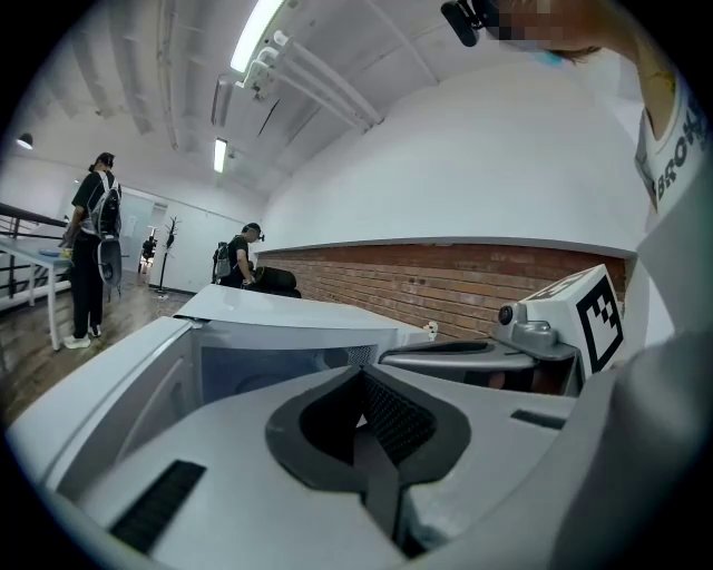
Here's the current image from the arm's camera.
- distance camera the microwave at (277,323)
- about 19.7 centimeters
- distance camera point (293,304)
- about 36.2 centimeters
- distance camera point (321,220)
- about 170.2 centimeters
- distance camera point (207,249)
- about 327.0 centimeters
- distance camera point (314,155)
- about 240.8 centimeters
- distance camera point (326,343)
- about 24.0 centimeters
